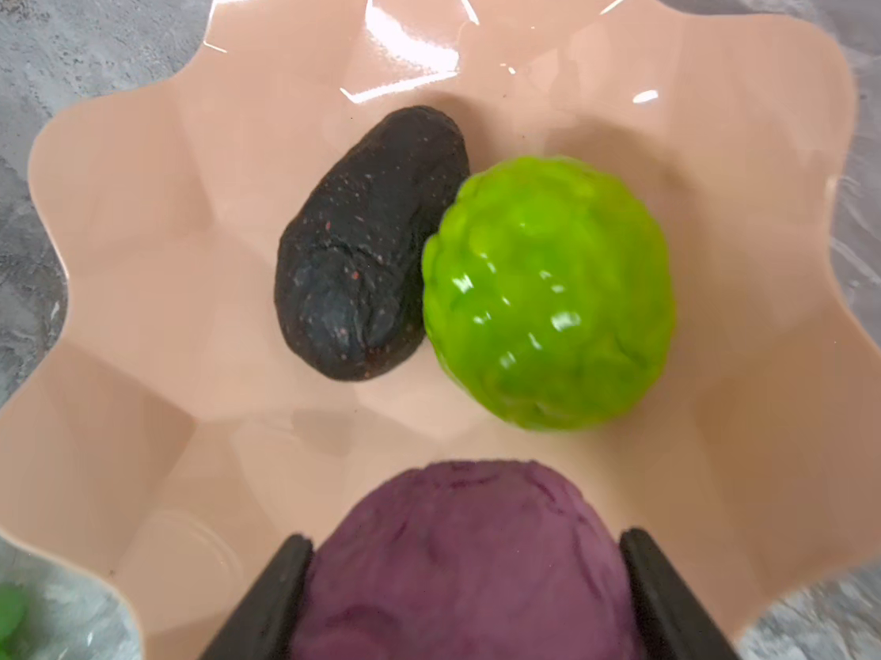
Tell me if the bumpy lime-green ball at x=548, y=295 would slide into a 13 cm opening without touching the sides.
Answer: yes
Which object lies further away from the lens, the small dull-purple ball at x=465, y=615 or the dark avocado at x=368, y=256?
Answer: dark avocado
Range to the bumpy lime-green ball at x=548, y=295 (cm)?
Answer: 13.2
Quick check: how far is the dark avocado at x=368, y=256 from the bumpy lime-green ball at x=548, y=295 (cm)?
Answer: 5.9
